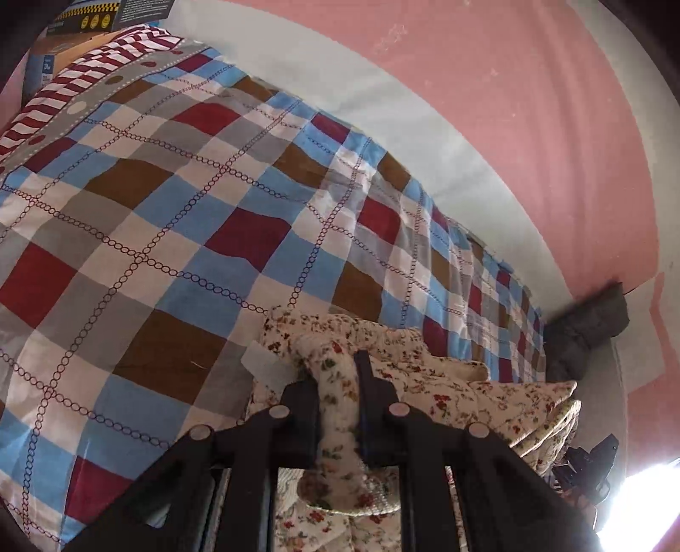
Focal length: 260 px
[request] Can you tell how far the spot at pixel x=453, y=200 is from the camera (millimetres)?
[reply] Looks like 550 millimetres.
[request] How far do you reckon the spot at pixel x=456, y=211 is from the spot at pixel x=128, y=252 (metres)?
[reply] About 0.642 metres apart.
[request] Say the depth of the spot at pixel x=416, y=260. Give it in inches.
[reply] I'd say 16.4 inches.
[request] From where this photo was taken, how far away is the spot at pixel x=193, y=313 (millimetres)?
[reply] I'd estimate 204 millimetres.
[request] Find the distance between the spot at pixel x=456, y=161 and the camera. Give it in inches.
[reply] 18.6 inches or so.
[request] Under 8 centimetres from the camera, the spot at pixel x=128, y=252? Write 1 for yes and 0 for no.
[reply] 0
